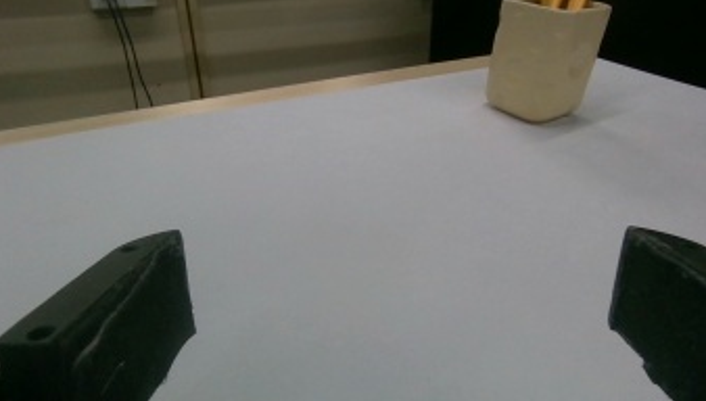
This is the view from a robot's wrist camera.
distance from camera to the point at [556, 157]: 15.8 in.
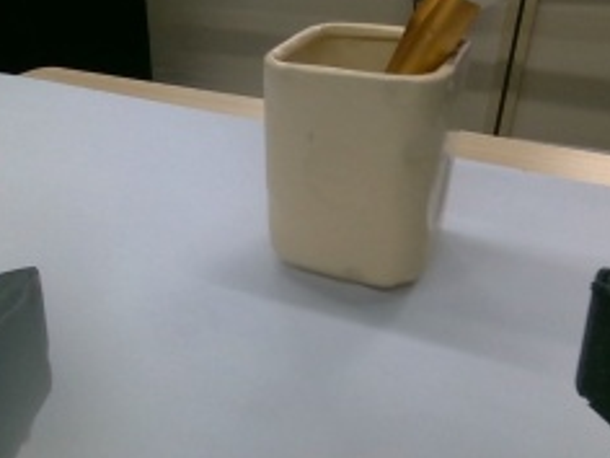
distance from camera to the point at [525, 91]: 56.7 in.
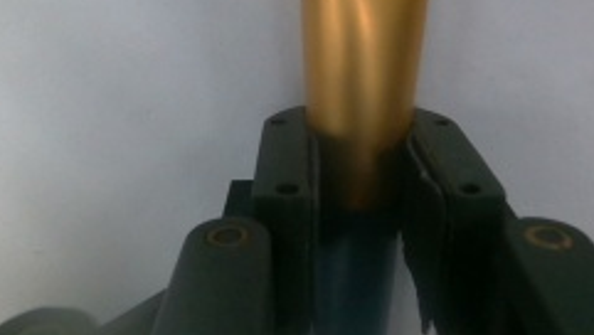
distance from camera to the point at [146, 82]: 4.2 in.
